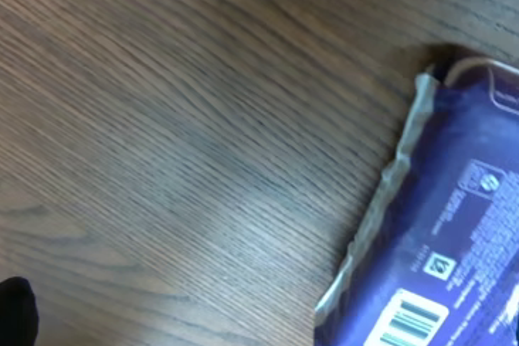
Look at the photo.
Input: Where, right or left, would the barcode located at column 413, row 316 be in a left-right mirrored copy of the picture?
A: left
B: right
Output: A: left
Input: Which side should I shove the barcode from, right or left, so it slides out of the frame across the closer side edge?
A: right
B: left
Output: B: left
